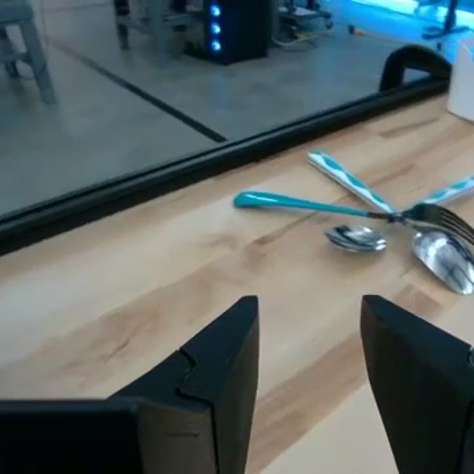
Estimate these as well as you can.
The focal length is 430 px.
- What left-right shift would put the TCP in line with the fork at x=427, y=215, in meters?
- It's 0.11 meters to the right.
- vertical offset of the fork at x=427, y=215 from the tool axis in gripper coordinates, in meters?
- It's 0.04 meters down in the gripper's frame.
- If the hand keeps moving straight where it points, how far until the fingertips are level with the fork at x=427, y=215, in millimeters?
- Roughly 222 millimeters ahead of the tips.
